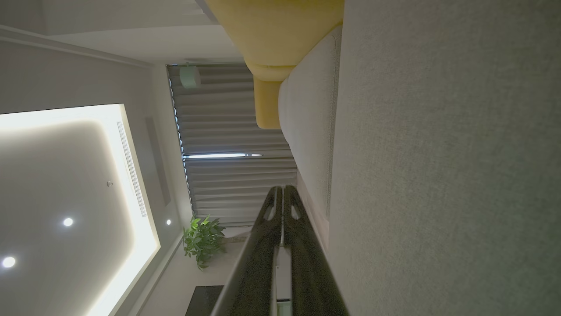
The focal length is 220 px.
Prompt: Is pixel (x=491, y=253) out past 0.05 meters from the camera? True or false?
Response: True

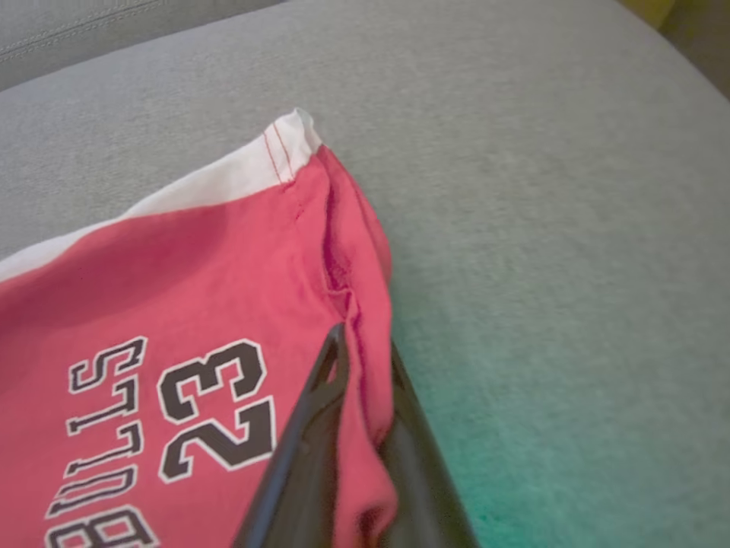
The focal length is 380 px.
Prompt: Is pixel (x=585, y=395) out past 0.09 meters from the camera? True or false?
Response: True

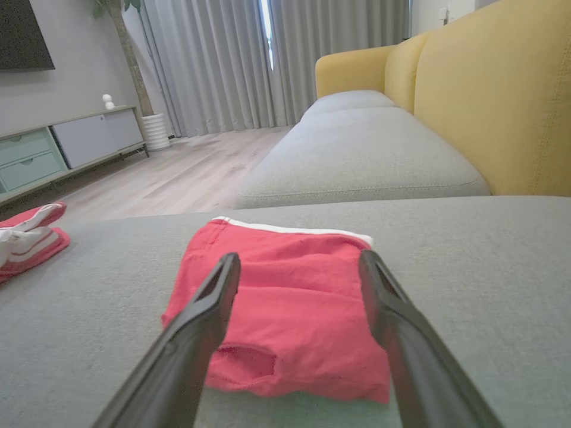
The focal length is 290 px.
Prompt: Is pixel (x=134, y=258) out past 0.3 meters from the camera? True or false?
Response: True

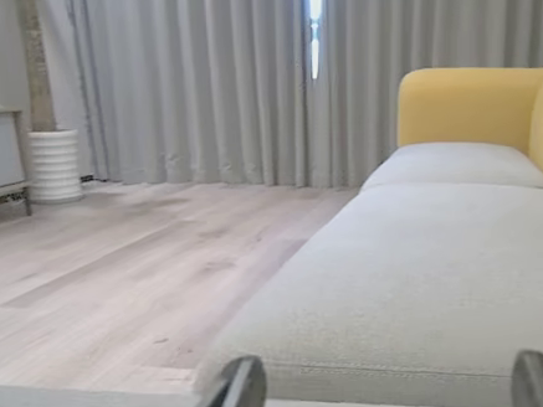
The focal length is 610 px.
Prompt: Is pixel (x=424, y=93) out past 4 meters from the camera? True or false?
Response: False

